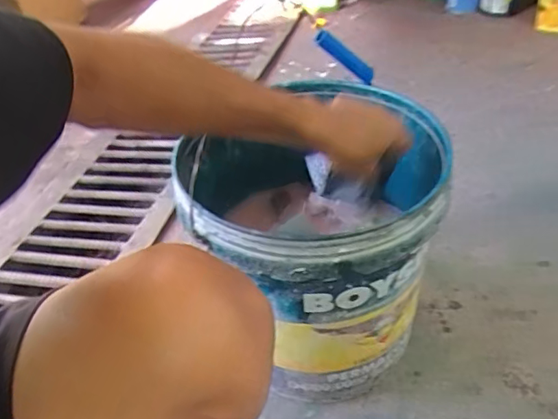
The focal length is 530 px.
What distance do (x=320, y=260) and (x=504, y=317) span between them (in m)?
0.431

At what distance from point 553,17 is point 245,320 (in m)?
1.630

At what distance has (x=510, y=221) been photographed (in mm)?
964

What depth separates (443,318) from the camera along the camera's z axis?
2.613 ft

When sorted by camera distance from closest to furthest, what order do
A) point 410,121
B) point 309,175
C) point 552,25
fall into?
point 410,121
point 309,175
point 552,25

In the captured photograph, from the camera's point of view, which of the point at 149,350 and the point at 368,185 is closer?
the point at 149,350

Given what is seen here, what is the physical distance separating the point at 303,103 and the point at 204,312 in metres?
0.285

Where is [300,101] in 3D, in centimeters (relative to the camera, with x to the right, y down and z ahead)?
(2.1, -10.7, 52.3)

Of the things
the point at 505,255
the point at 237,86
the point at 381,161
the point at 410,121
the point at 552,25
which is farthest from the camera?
the point at 552,25

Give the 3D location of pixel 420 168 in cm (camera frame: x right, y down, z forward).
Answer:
(18.0, -5.2, 67.2)

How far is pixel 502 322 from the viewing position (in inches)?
30.88

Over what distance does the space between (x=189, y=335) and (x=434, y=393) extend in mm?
513

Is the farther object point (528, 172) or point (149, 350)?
point (528, 172)

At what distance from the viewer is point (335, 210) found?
0.709m

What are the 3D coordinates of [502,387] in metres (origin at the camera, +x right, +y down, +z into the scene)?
(0.296, 0.236, 0.700)

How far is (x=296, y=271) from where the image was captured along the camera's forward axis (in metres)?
0.505

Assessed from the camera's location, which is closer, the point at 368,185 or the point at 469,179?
the point at 368,185

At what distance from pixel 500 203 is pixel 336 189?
1.622 ft

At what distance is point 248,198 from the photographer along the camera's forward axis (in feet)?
2.579

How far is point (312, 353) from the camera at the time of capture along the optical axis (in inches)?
24.36

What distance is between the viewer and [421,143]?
25.17 inches

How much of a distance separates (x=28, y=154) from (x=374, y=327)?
403 mm

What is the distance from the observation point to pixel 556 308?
2.575ft
